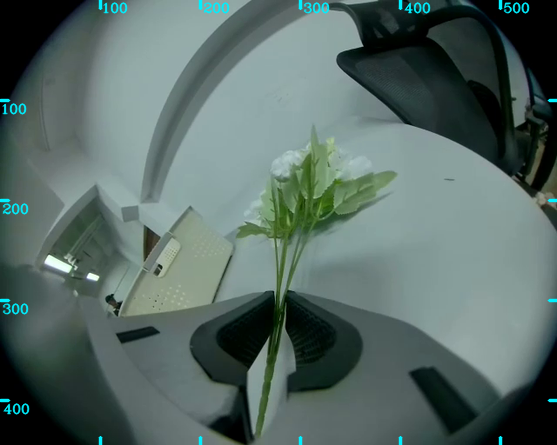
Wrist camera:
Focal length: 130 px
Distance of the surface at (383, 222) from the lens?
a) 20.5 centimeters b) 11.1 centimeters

b)

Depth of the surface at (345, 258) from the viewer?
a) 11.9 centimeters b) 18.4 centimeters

a)

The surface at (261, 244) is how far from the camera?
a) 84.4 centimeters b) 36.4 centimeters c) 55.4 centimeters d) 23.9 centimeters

d)

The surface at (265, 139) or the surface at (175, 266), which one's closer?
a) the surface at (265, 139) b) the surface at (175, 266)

b)

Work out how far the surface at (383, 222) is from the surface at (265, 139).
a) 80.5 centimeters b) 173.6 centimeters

a)

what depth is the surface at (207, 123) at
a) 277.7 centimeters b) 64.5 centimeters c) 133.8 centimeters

b)

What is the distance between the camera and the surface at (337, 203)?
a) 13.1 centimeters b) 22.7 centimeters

a)

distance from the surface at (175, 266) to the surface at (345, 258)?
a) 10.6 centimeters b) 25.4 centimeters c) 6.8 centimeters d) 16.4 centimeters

b)

